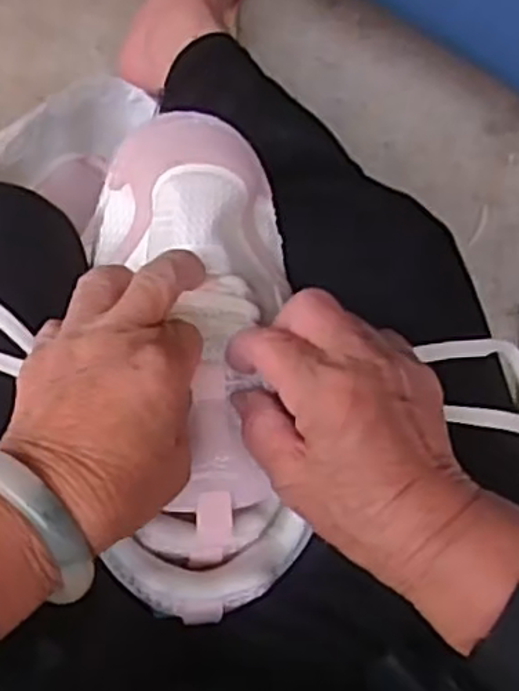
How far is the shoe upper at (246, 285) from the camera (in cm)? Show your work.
Edges: (188, 111), (211, 622)
Actual span ≈ 23.9 cm
Apparent span = √((211 − 188)² + (622 − 111)²) = 512 px
Focal length ≈ 860 px
Depth = focal length × actual span ÷ apparent span = 860 × 23.9 ÷ 512 = 40.1 cm
